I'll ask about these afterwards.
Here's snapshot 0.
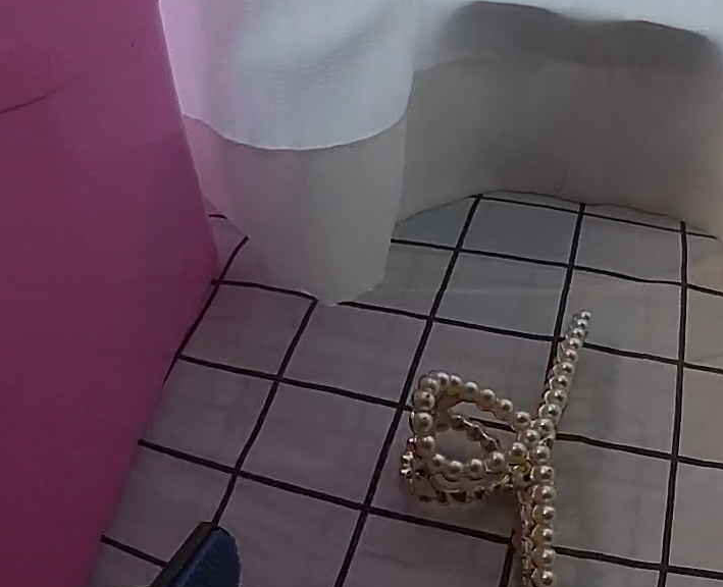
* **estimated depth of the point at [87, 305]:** 17.1 cm
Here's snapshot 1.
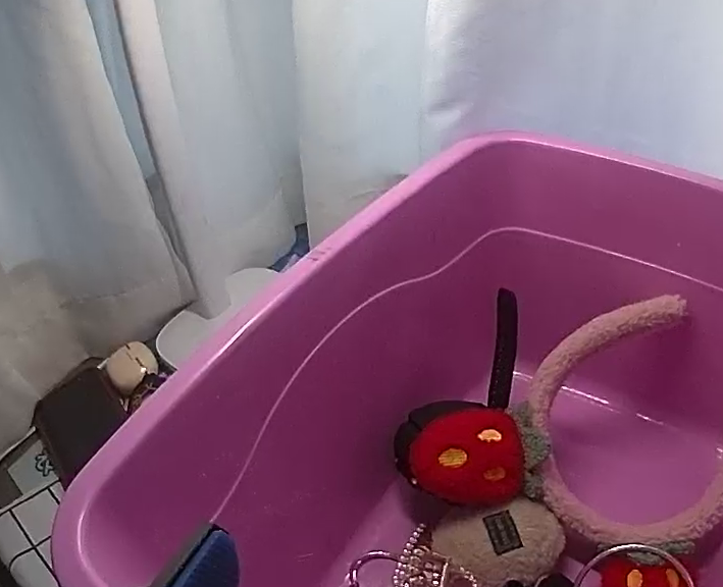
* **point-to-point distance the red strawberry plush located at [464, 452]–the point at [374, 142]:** 30.6 cm
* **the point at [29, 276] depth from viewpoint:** 49.5 cm
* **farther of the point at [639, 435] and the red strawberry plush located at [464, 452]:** the point at [639, 435]
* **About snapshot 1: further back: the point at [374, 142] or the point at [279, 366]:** the point at [374, 142]
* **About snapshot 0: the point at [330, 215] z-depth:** 22.4 cm
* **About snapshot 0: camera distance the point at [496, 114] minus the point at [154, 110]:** 6.7 cm
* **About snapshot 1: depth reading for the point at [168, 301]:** 54.0 cm
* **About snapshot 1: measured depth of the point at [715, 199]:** 31.0 cm
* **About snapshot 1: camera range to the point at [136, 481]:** 22.4 cm
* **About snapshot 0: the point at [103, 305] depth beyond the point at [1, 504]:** 4.4 cm
